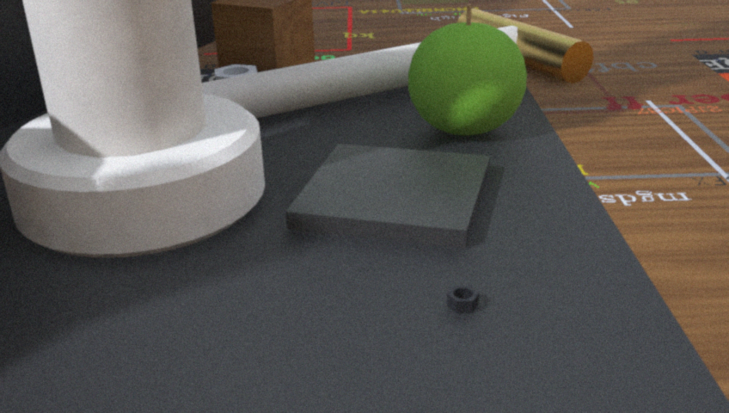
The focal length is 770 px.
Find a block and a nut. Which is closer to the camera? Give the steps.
Block: at (264, 33), depth ≈ 48.9 cm
Nut: at (462, 298), depth ≈ 26.2 cm
Compare the depths: 26.2 < 48.9
Closer: nut
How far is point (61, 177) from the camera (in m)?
0.290
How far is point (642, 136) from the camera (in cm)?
40.2
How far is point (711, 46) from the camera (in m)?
0.548
